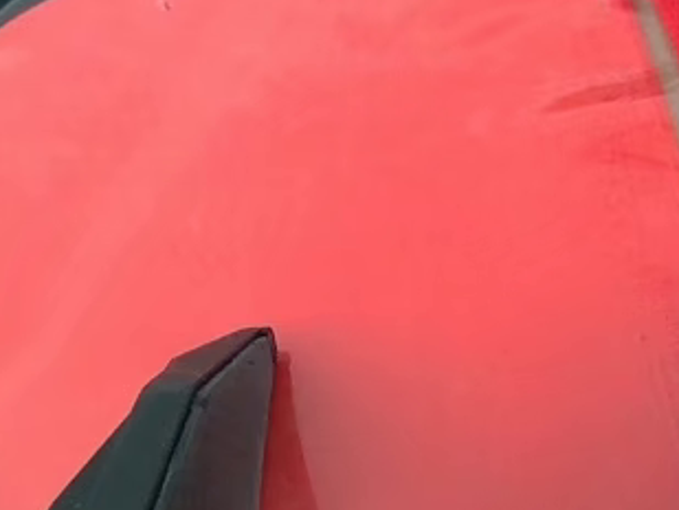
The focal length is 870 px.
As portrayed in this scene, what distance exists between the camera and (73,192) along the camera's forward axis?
0.153 metres

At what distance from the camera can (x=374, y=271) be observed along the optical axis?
0.132 m

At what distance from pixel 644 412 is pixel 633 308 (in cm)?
1.6

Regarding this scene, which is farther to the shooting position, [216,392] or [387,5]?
[387,5]

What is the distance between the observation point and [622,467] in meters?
0.109

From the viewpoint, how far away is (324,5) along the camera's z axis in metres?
0.163

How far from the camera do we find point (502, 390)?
0.389ft

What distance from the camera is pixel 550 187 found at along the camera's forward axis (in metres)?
0.134

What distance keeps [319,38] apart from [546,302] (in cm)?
6.7

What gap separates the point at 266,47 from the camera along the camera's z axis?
0.162 meters

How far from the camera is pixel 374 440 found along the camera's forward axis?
11.8cm

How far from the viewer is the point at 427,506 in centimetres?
11.2

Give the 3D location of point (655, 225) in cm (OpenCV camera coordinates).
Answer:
(4.7, -0.5, 12.6)

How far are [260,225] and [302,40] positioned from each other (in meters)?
0.039

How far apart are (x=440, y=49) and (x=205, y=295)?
0.059 metres

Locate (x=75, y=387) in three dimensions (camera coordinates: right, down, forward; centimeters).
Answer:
(-3.8, 2.0, 13.2)

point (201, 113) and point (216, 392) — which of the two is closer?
point (216, 392)

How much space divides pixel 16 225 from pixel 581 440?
97 mm

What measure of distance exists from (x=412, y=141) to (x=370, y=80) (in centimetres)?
1.6

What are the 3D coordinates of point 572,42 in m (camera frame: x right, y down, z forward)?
(0.040, -0.036, 0.147)
